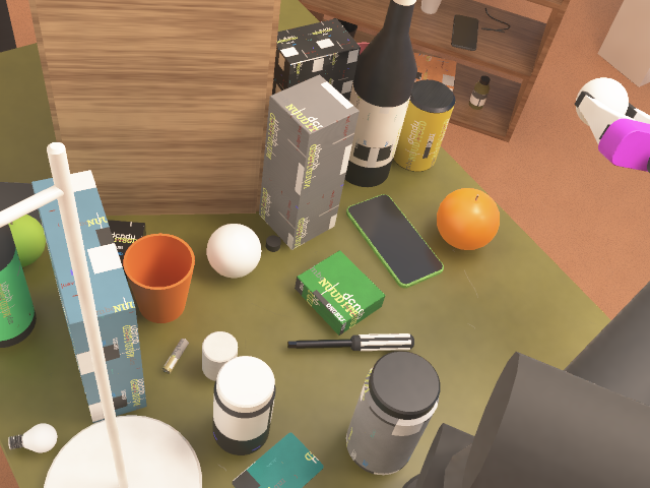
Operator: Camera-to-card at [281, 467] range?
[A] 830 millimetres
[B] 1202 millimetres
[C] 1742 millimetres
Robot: A
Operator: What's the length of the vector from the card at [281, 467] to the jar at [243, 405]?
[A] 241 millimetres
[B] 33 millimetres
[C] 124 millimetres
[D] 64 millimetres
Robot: C
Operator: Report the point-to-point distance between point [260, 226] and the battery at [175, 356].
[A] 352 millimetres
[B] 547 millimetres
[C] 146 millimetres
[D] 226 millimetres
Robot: D
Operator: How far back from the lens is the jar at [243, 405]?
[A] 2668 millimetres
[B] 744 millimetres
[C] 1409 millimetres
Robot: B
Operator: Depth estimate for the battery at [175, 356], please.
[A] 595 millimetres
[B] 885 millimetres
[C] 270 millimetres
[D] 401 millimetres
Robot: B
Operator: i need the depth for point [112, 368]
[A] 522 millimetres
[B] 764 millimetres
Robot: B
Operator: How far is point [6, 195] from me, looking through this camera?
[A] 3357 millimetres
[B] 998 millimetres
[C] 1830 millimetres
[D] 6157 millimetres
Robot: B
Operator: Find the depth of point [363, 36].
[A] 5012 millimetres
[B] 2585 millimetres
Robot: B
